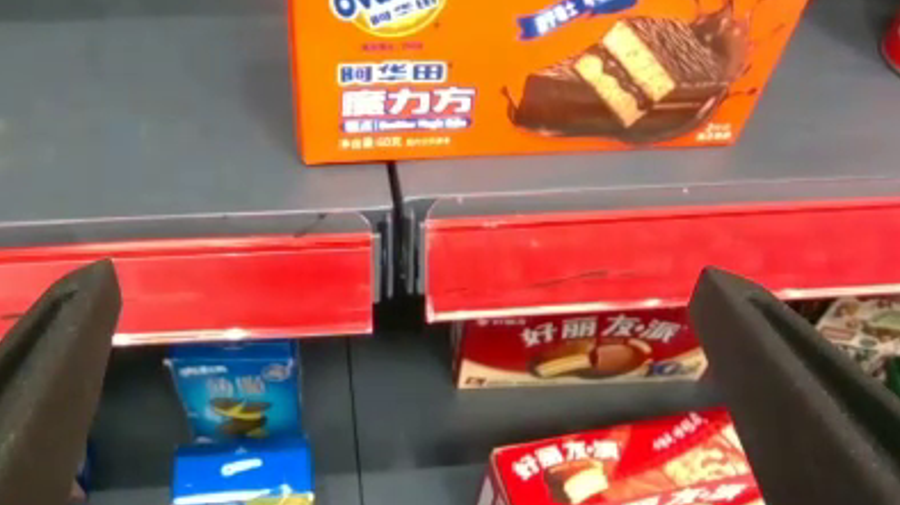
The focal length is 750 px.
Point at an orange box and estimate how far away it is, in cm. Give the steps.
Location: (547, 37)
Edge pixels: (291, 31), (791, 31)
Span in the image = 791 - 291 = 500 px
True span: about 17.5 cm
Distance from the camera = focal length * true span / span in the image = 750 * 17.5 / 500 = 26.2 cm
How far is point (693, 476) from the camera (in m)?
0.512
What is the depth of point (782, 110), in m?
0.318
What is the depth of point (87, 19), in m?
0.364
